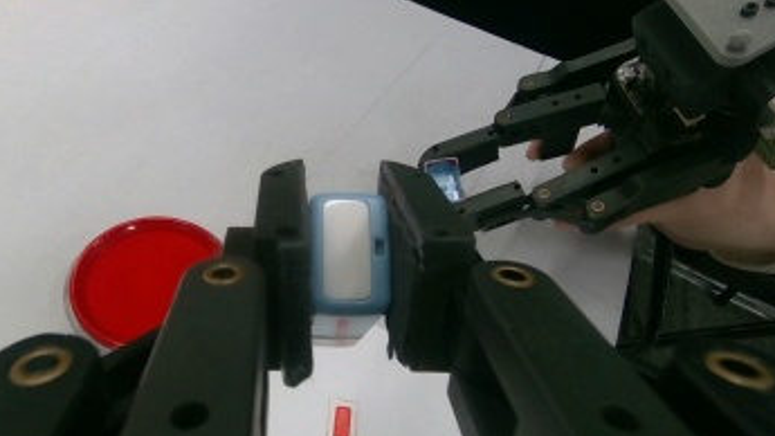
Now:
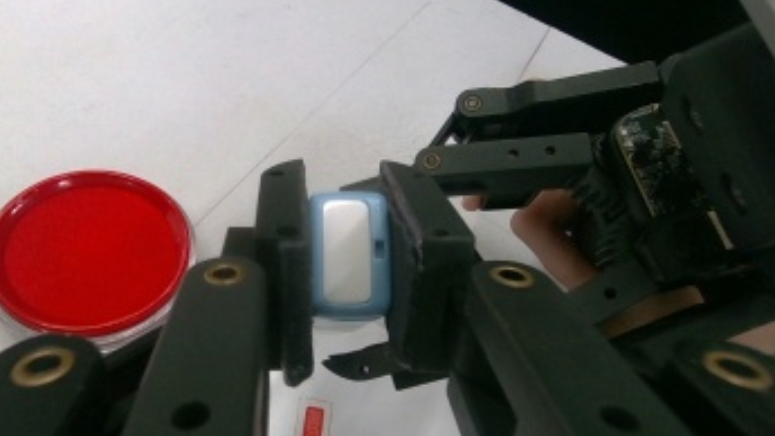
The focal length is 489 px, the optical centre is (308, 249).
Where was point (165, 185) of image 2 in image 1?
[209, 226]
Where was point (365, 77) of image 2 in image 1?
[374, 118]
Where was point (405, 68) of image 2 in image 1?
[410, 106]
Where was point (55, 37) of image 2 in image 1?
[109, 105]
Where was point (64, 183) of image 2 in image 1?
[130, 228]
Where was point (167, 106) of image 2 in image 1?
[205, 157]
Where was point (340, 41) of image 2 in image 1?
[351, 87]
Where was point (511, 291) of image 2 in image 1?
on the gripper
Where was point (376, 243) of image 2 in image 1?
moved
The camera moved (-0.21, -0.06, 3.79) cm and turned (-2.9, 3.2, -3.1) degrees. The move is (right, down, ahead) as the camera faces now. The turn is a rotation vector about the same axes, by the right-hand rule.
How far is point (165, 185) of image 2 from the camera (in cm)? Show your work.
In image 1: (209, 226)
Lens distortion: small
Corrected for the turn = (209, 226) rotated by (2.9, -3.2, 3.1) degrees = (182, 194)
Disparity in x = 182 − 165 = 17 px
Pixels from centre = 182 − 308 = -126 px
Depth = (focal length × move right − pixels from centre × move ahead) ÷ disparity = (489 × (-0.21) − (-126) × 3.79) ÷ 17 = (-102.69 − (-477.54)) ÷ 17 = 374.85 ÷ 17 = 22.1 cm
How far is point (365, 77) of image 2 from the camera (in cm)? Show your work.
In image 1: (374, 118)
Lens distortion: small
Corrected for the turn = (374, 118) rotated by (2.9, -3.2, 3.1) degrees = (355, 95)
Disparity in y = 95 − 77 = 18 px
Pixels from centre = 95 − 249 = -154 px
Depth = (focal length × move down − pixels from centre × move ahead) ÷ disparity = (489 × (-0.06) − (-154) × 3.79) ÷ 18 = (-29.34 − (-583.66)) ÷ 18 = 554.32 ÷ 18 = 30.8 cm
